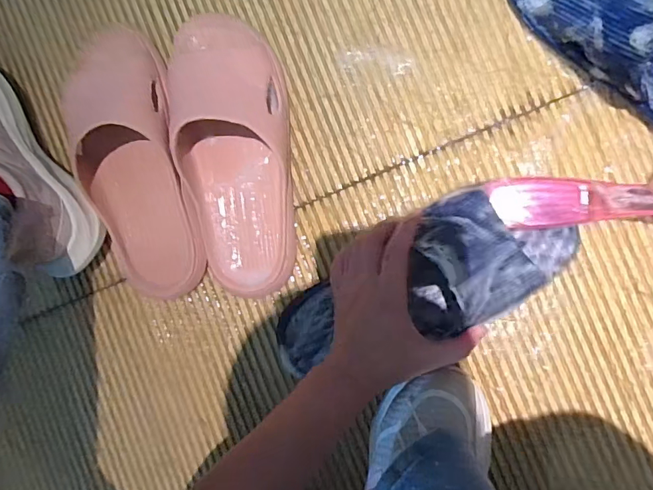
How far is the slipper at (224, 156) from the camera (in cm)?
39.7
